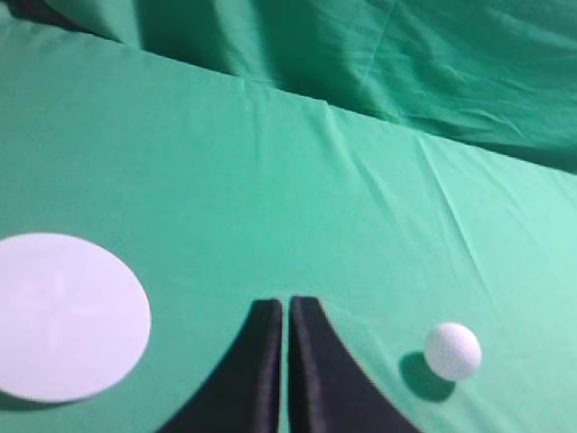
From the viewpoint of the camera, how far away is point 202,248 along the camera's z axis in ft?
1.211

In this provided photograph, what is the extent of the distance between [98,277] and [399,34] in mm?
368

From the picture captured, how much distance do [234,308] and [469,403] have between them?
6.20 inches

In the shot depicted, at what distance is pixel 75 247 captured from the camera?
1.062ft

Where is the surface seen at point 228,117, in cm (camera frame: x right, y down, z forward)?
(-5.3, -8.7, 48.8)

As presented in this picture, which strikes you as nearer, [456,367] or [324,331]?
[324,331]

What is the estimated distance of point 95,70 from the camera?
46.8 centimetres

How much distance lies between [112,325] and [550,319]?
340 mm

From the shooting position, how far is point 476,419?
13.67 inches

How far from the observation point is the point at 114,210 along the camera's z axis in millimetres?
365

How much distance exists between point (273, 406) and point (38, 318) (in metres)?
0.240

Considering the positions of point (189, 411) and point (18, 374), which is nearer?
point (189, 411)

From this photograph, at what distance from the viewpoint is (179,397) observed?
0.287m

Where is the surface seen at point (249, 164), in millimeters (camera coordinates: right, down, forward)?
(-32, -42, 452)

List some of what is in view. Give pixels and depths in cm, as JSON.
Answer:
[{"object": "bench", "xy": [258, 190], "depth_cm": 43.4}]

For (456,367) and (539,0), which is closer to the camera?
(456,367)

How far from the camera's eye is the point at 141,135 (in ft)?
1.413

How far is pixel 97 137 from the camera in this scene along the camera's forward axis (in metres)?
0.410
